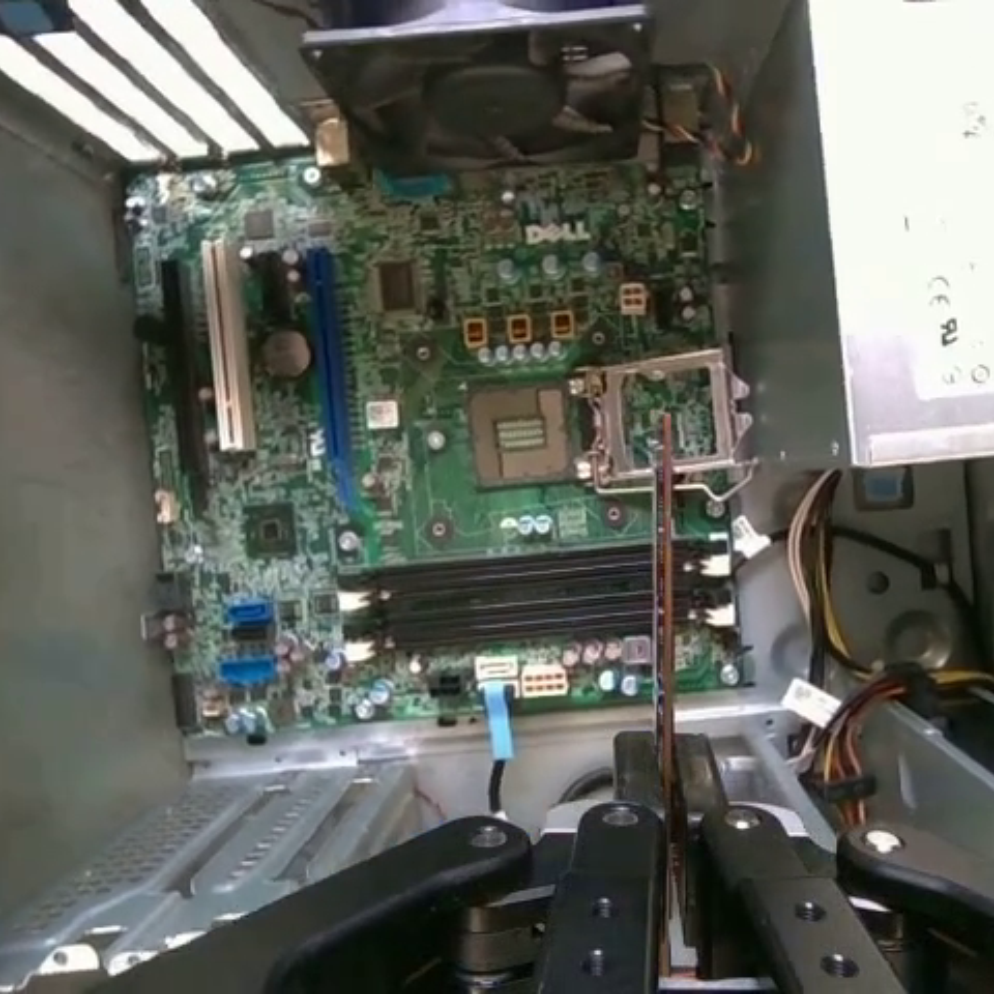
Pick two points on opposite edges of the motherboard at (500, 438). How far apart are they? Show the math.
Physical size: about 25.0 cm
Opposite edges: (153, 453), (745, 429)
Apparent size = sqrt((745 - 153)^2 + (453 - 429)^2) = 592 px
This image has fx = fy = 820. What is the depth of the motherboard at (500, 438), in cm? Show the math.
Depth = focal length * physical size / apparent size = 820 * 25.0 / 592 = 34.6 cm
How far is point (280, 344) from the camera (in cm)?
34.2
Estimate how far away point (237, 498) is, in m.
0.35
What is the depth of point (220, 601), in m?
0.35
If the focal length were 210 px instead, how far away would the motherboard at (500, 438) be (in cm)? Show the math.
Depth = focal length * physical size / apparent size = 210 * 25.0 / 592 = 8.9 cm
